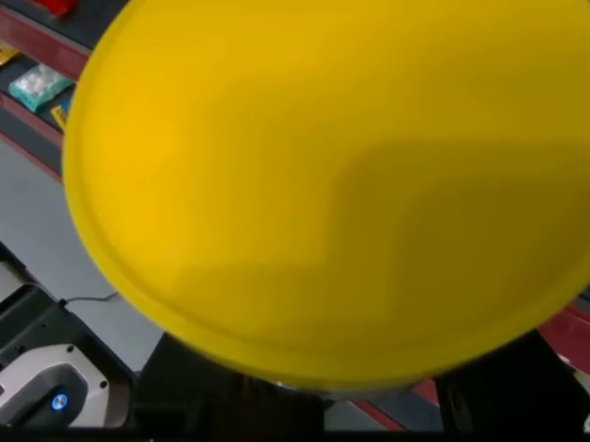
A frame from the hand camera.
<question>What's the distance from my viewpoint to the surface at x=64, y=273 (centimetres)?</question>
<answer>Maybe 134.7 cm.</answer>
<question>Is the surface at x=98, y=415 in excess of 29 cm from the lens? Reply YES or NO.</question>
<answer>YES</answer>
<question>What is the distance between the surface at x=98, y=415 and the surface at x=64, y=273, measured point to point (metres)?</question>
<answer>Somewhere around 1.105 m.</answer>
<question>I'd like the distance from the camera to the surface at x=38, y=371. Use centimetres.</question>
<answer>Looks like 42.3 cm.</answer>
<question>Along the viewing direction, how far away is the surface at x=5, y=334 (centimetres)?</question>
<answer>Somewhere near 45.1 cm.</answer>
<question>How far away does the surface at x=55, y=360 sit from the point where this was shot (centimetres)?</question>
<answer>Roughly 42.9 cm.</answer>
